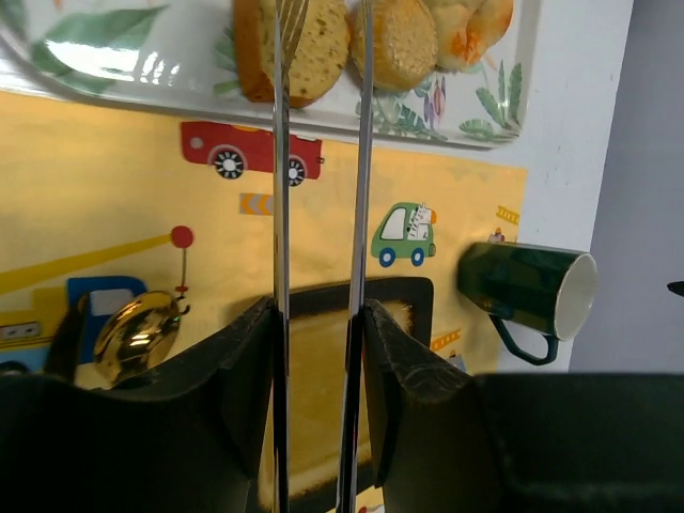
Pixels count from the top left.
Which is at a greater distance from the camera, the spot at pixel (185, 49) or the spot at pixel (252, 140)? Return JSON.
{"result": "spot at pixel (252, 140)"}
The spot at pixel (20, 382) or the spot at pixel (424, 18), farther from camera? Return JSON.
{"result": "spot at pixel (424, 18)"}
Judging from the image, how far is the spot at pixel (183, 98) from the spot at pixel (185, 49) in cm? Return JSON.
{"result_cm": 2.6}
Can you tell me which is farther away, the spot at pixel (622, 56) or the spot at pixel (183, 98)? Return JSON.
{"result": "spot at pixel (622, 56)"}
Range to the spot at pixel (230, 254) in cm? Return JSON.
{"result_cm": 27.5}
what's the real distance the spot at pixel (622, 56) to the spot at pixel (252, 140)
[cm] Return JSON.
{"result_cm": 62.5}
